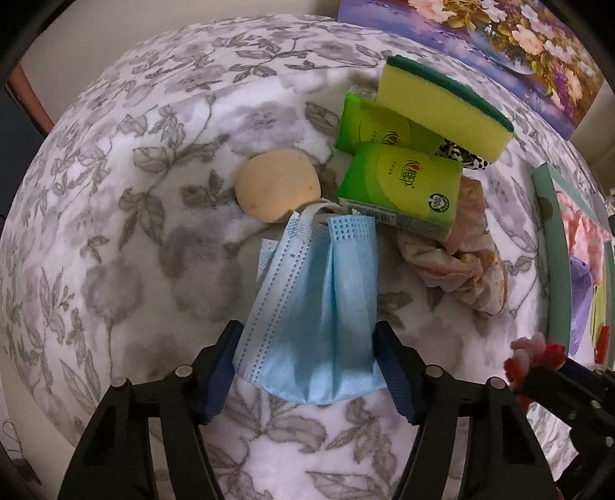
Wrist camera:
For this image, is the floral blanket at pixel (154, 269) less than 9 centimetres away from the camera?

nope

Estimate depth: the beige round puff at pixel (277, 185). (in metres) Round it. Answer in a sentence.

The distance between the lens and the beige round puff at pixel (277, 185) is 0.12 metres.

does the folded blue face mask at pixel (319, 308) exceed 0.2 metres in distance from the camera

nope

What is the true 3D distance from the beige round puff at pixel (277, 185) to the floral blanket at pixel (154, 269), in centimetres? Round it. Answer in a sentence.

The floral blanket at pixel (154, 269) lies at a distance from the beige round puff at pixel (277, 185) of about 9 centimetres.

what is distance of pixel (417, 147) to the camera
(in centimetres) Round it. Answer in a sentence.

The estimated depth of pixel (417, 147) from the camera is 12 centimetres.

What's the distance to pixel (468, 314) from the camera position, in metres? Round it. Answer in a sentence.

Seen from the camera, pixel (468, 314) lies at a depth of 0.12 metres.

